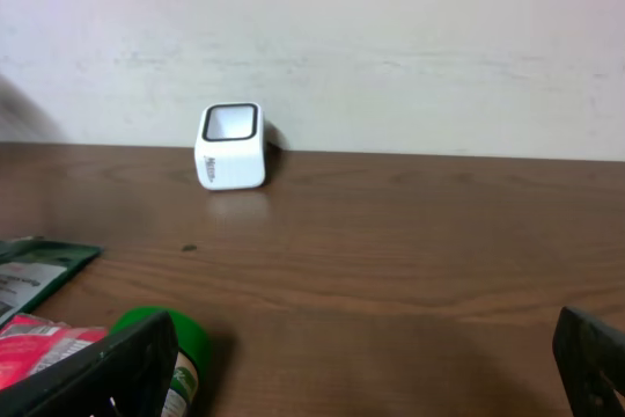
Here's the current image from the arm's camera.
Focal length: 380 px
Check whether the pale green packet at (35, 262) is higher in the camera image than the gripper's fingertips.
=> Yes.
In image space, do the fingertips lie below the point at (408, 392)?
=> No.
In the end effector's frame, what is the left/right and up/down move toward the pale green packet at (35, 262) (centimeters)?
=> Aligning the claw with the pale green packet at (35, 262) in the end effector's frame takes 32 cm to the left and 13 cm down.
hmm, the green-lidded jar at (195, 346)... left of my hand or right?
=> I'm going with left.
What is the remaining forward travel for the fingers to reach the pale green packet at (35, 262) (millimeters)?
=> The pale green packet at (35, 262) is 235 mm ahead.
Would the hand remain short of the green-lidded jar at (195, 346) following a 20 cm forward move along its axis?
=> No.
